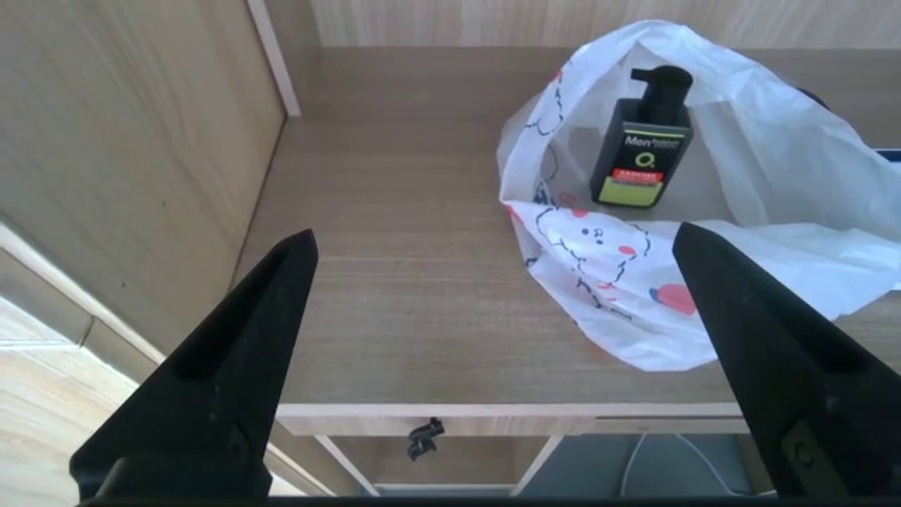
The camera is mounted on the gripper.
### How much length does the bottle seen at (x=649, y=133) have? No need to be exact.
Approximately 5 in.

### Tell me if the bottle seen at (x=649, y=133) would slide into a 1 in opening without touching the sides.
Nope.

